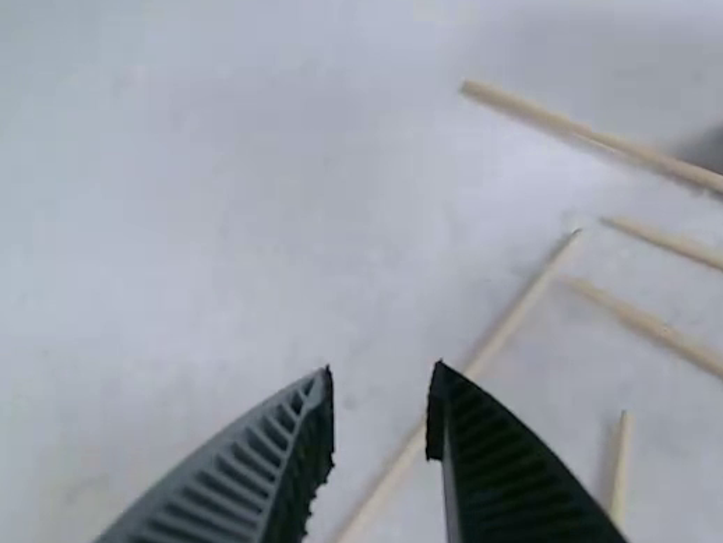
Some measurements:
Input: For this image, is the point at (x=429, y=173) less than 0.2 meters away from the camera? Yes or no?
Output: No
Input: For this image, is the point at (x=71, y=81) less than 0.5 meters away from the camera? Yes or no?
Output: Yes
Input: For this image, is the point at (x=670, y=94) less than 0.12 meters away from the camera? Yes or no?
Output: No
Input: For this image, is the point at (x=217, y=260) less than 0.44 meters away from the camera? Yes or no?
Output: Yes
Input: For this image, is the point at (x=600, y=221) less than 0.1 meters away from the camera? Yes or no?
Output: No
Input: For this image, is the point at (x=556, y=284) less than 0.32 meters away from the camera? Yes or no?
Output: Yes
